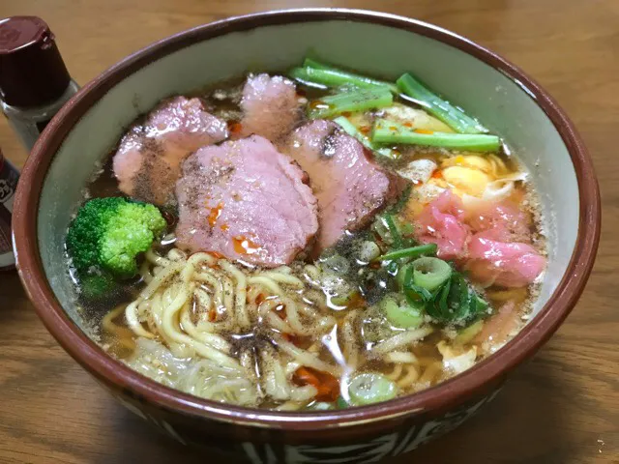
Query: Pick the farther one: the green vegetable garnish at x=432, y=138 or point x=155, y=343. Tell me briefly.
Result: It's the green vegetable garnish at x=432, y=138.
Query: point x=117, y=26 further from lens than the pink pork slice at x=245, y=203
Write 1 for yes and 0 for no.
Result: 1
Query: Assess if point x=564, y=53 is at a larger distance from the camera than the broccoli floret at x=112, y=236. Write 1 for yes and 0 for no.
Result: 1
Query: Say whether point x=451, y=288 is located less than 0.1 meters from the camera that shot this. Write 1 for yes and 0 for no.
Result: 0
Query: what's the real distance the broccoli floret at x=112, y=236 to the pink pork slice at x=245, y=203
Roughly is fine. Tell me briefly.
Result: Around 0.05 meters, point to point.
